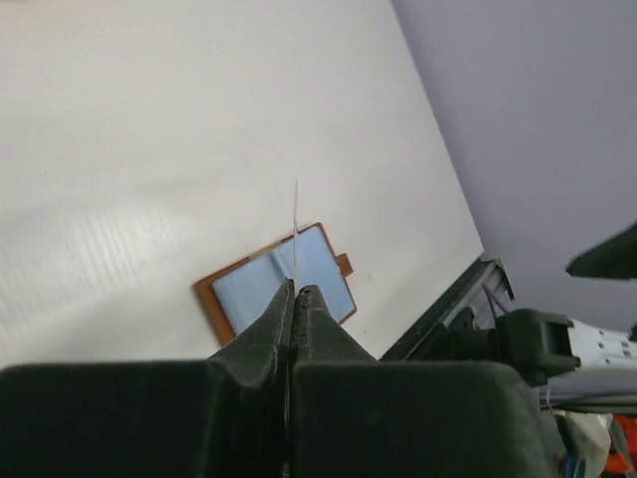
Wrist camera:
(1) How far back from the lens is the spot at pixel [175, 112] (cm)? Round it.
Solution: The camera is separated from the spot at pixel [175, 112] by 32cm.
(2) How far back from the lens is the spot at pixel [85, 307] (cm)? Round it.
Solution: The camera is separated from the spot at pixel [85, 307] by 24cm.
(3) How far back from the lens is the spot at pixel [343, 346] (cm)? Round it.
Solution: The camera is separated from the spot at pixel [343, 346] by 8cm.
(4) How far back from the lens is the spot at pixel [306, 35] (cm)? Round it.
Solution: The camera is separated from the spot at pixel [306, 35] by 49cm.
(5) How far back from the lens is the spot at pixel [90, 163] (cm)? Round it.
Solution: The camera is separated from the spot at pixel [90, 163] by 26cm.
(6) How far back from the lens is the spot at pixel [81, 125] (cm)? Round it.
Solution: The camera is separated from the spot at pixel [81, 125] by 26cm.
